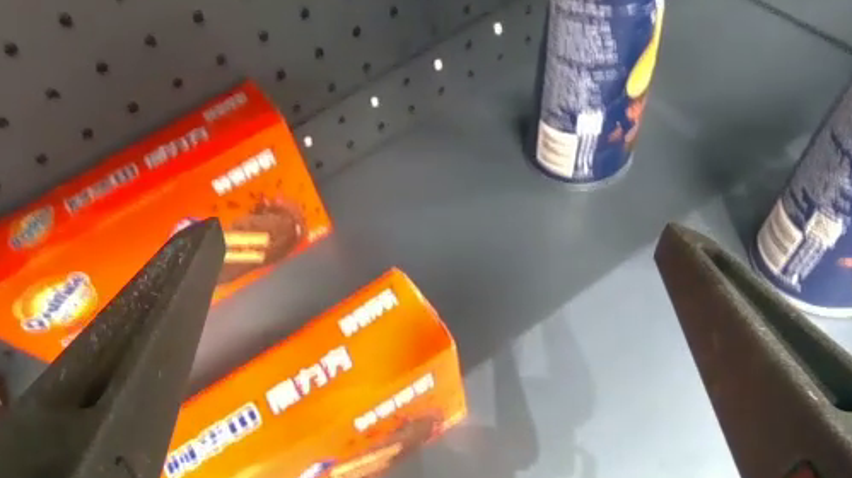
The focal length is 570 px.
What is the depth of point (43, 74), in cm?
24.4
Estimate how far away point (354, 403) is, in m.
0.198
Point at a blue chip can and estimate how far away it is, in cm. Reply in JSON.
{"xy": [606, 2], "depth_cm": 24.0}
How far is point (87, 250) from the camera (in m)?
0.269
